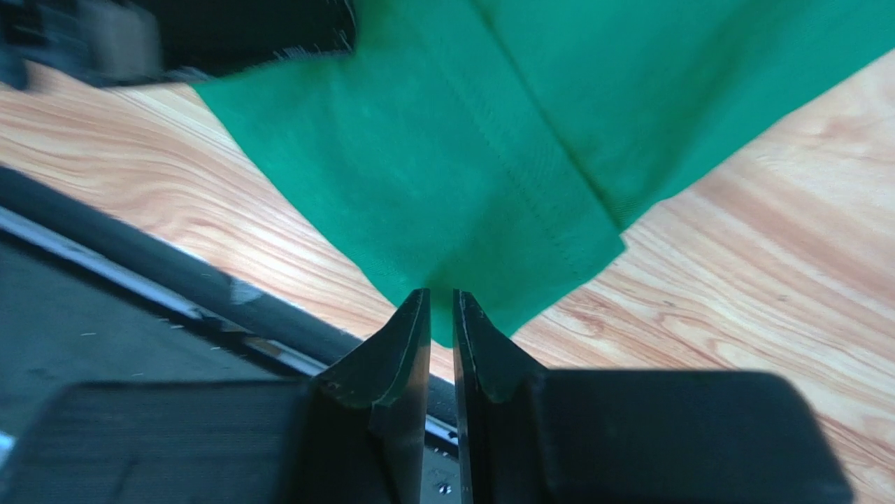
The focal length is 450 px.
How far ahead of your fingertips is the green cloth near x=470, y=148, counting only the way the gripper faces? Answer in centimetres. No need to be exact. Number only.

5

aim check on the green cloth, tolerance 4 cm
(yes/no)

yes

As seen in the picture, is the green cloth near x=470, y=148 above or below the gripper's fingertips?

above

